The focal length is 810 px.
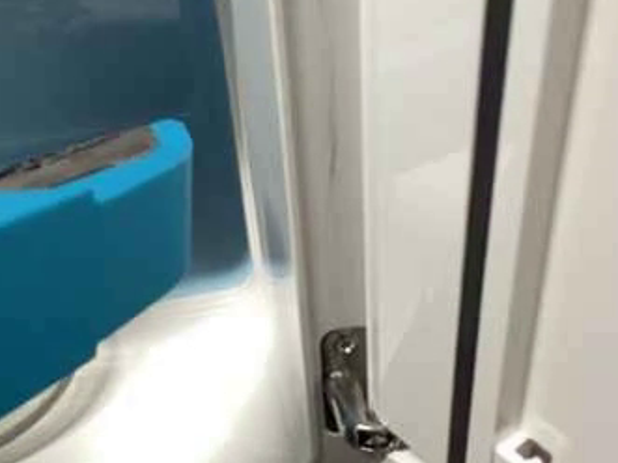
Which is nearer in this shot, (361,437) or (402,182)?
(402,182)

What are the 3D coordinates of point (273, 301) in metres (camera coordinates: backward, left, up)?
(-0.239, 0.011, -0.021)

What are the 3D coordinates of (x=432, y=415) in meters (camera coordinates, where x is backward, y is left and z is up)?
(-0.169, -0.026, -0.038)

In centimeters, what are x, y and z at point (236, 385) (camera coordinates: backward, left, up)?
(-24.4, 2.2, -4.7)

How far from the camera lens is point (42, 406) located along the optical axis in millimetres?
238

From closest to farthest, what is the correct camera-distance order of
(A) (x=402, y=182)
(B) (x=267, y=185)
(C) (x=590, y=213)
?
(C) (x=590, y=213)
(A) (x=402, y=182)
(B) (x=267, y=185)

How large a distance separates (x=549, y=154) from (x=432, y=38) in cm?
2.6

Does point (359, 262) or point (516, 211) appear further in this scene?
point (359, 262)

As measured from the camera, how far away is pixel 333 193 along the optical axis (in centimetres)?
17.1

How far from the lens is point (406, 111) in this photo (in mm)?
141

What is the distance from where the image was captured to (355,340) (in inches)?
7.64

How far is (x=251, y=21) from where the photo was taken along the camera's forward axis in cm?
17.7

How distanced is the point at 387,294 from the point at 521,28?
7.0 centimetres

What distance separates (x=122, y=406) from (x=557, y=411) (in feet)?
0.464

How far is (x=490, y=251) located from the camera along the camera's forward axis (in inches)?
5.24

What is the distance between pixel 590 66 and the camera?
111 mm

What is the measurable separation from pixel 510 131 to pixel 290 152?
56 millimetres

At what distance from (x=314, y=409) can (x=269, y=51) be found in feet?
0.309

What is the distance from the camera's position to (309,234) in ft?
0.583

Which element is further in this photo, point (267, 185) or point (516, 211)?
point (267, 185)

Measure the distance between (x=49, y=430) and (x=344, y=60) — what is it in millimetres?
148

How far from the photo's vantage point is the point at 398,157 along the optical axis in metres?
0.147

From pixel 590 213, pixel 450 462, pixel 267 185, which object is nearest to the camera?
pixel 590 213
